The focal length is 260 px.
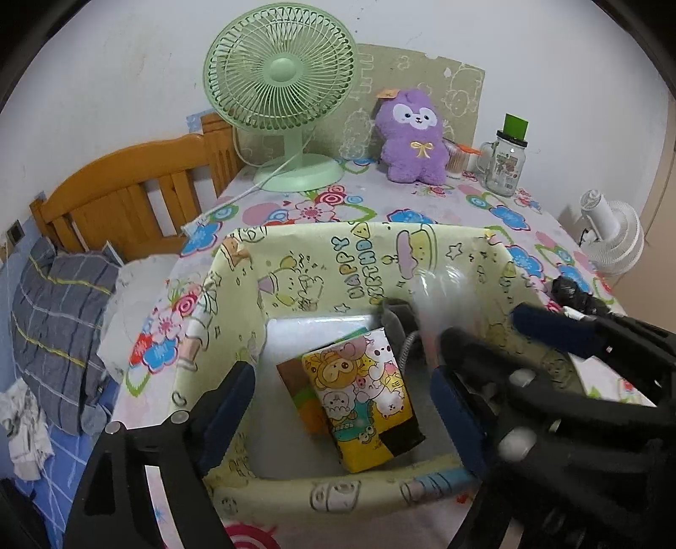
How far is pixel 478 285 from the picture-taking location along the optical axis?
0.597 feet

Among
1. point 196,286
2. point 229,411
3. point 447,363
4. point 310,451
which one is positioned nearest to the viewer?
point 229,411

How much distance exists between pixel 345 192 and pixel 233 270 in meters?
0.317

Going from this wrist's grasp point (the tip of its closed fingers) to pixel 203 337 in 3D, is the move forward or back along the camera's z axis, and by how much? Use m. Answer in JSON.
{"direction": "back", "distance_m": 0.020}

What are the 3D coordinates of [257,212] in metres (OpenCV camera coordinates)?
(-0.126, -0.126, 0.369)

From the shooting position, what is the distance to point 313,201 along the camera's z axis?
39.0cm

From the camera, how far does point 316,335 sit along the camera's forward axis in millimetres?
211

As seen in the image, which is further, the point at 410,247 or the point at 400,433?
the point at 410,247

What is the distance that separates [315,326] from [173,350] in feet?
0.459

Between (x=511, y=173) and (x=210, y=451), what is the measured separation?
62.0 centimetres

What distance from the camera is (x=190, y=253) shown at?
30.3cm

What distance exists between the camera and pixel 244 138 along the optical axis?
1.611 feet

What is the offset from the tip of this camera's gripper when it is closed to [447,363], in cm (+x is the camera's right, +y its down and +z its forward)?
(4.6, -0.5, -2.7)

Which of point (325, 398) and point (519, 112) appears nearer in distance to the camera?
point (325, 398)

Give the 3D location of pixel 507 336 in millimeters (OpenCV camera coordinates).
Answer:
(112, 28, 147)

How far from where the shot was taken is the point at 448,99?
42.9 cm

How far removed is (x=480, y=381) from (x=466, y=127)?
64.2cm

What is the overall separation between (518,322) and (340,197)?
1.136ft

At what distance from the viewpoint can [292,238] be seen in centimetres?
16.4

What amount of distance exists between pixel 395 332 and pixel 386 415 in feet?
0.198

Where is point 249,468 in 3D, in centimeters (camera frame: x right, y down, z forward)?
(-6.0, 11.3, 13.5)

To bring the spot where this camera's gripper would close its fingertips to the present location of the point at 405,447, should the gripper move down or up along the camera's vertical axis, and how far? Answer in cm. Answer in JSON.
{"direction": "down", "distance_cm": 5.1}

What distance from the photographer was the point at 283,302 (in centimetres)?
20.2

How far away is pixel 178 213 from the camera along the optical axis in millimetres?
579

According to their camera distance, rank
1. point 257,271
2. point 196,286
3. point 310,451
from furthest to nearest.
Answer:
point 196,286, point 257,271, point 310,451

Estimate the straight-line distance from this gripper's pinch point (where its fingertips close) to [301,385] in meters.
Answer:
0.041

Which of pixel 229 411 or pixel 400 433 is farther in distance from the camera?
pixel 400 433
